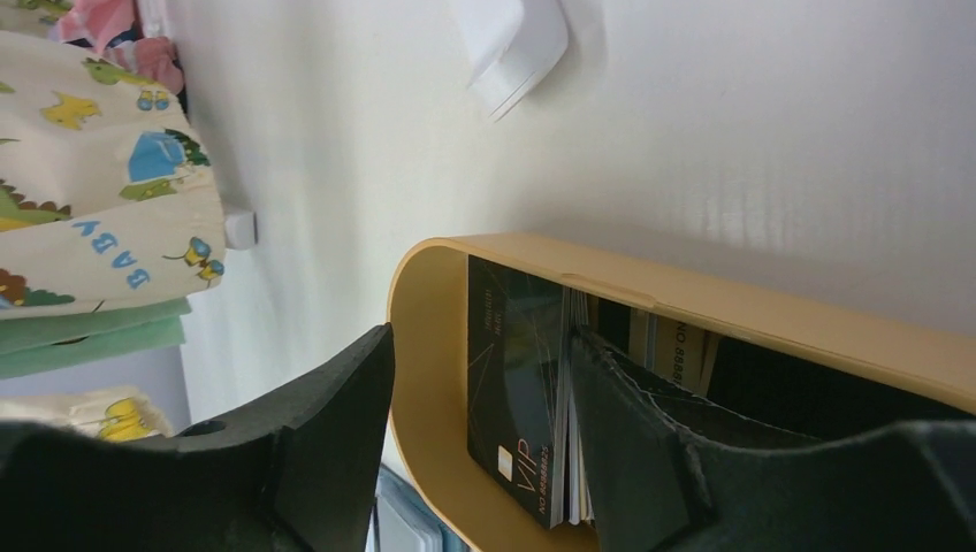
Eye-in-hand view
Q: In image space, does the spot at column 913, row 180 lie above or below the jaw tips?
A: above
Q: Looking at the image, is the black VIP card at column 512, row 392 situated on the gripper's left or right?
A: right
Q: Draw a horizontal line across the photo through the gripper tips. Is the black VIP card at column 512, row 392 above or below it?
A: below
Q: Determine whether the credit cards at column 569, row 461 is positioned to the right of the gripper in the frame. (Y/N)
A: Y
